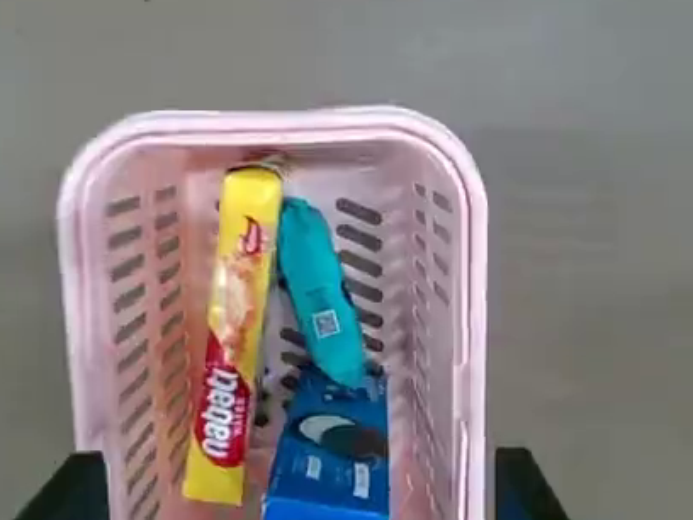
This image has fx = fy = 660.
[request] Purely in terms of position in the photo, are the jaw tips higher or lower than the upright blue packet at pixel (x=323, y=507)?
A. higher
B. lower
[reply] A. higher
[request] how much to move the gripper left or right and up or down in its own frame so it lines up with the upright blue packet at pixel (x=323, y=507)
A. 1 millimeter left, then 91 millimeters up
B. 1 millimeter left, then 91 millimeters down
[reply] B. 1 millimeter left, then 91 millimeters down
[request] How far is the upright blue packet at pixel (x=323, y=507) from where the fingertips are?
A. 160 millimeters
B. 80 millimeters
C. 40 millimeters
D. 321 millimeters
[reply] A. 160 millimeters
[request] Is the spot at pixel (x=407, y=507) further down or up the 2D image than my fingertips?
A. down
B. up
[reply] A. down
